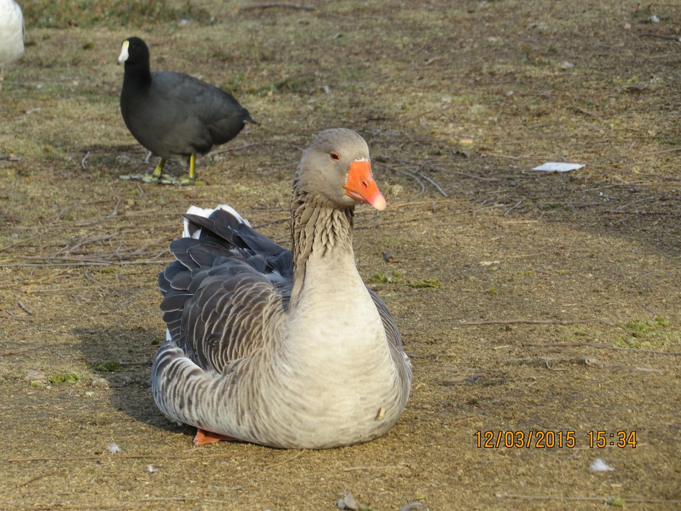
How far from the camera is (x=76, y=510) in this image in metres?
7.07

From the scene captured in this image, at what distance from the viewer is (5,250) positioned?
1477 centimetres

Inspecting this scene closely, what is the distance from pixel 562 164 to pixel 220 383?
9857 millimetres

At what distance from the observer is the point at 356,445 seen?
809cm

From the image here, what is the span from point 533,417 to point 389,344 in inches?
31.3

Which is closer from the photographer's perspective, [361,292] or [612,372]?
[361,292]

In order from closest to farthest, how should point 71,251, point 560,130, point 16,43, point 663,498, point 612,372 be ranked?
point 663,498, point 612,372, point 71,251, point 560,130, point 16,43

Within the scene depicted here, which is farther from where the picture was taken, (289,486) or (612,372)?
(612,372)

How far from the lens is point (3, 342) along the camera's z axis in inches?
446

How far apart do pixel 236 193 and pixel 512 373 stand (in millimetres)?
8576

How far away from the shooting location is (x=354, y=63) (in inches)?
1052

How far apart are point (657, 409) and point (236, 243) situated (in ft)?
9.28

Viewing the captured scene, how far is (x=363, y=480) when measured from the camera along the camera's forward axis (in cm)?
741

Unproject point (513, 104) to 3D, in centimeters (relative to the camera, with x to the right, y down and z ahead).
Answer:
(219, -190, 2153)

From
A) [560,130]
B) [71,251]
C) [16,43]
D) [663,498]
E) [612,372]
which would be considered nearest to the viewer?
[663,498]

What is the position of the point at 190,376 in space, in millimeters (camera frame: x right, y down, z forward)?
(-737, 594, 8414)

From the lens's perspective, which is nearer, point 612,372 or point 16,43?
point 612,372

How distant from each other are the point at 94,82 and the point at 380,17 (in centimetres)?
688

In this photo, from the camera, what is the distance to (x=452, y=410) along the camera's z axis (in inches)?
345

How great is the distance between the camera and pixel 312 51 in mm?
28281

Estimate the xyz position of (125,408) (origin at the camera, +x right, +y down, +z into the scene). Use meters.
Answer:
(-1.19, 0.85, 9.48)

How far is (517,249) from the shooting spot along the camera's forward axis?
13758 millimetres

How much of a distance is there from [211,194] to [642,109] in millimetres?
5361
